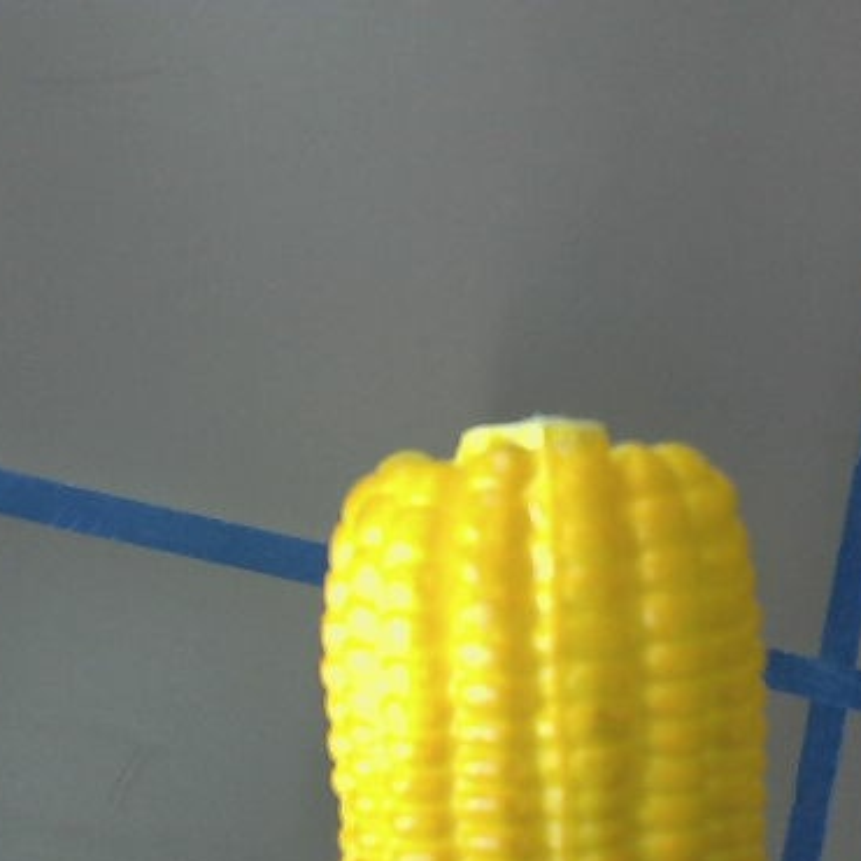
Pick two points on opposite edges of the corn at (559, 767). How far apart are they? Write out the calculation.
Actual size: about 4.8 cm
Edges: (333, 767), (762, 767)
Apparent size = 762 - 333 = 429 px
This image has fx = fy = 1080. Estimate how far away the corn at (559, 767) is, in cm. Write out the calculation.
Depth = focal length * actual size / apparent size = 1080 * 4.8 / 429 = 12.1 cm
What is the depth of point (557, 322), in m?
0.26
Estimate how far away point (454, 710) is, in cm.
11.1
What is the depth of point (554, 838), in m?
0.11
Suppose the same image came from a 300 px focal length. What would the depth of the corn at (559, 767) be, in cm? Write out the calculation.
Depth = focal length * actual size / apparent size = 300 * 4.8 / 429 = 3.4 cm
